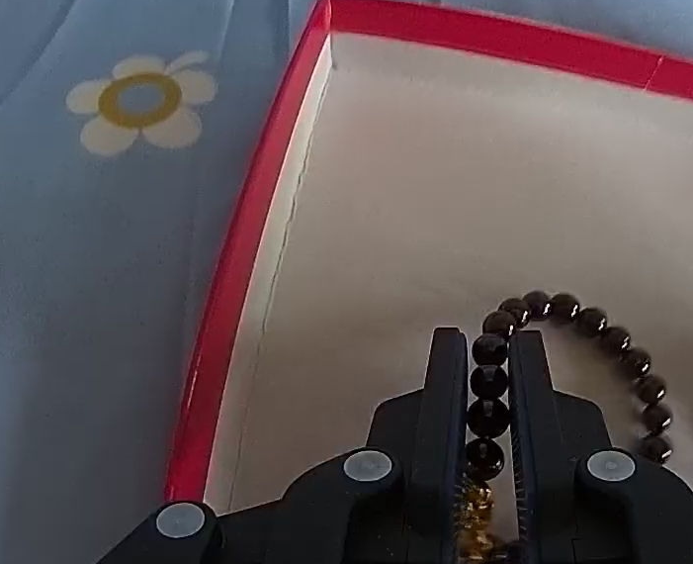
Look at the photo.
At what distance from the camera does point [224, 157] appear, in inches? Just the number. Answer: 6.3
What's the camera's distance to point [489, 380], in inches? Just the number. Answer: 4.8
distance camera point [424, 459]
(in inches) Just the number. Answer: 3.3
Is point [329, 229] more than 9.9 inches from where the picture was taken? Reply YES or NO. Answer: NO
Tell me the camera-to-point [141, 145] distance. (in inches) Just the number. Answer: 6.3
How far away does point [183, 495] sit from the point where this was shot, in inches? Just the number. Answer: 4.2
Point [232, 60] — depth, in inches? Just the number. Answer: 7.1
